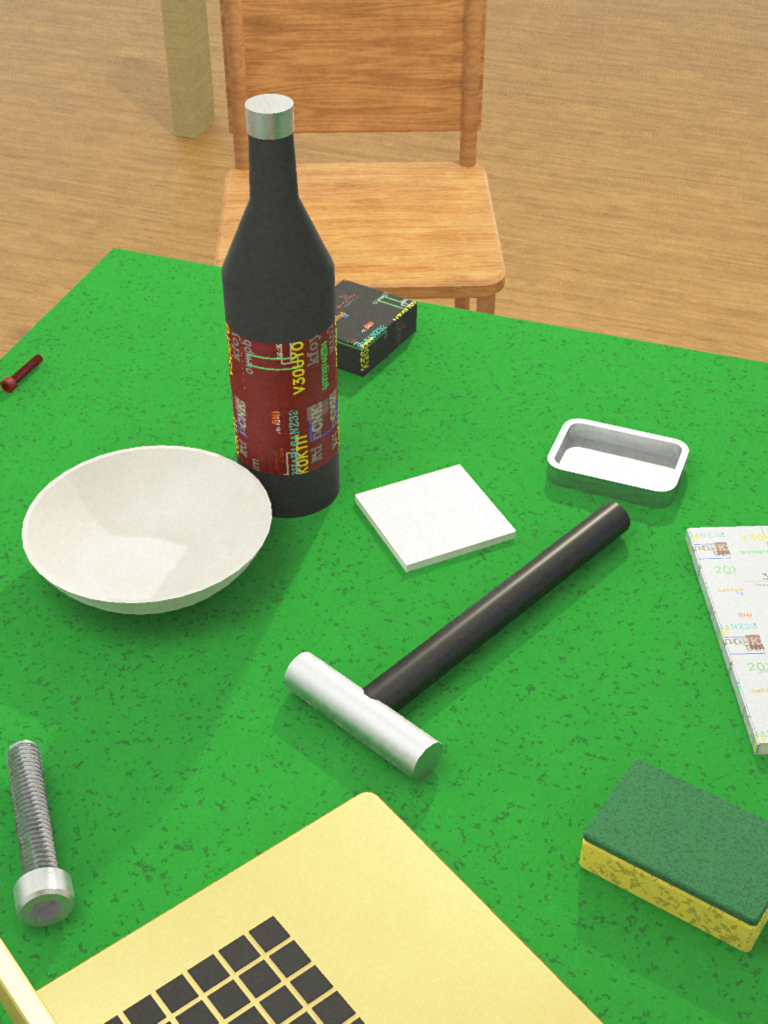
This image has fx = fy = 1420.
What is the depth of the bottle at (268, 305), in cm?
94.7
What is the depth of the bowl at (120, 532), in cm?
94.7
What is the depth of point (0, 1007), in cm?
72.9
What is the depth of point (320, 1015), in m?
0.711
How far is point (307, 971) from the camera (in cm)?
73.0
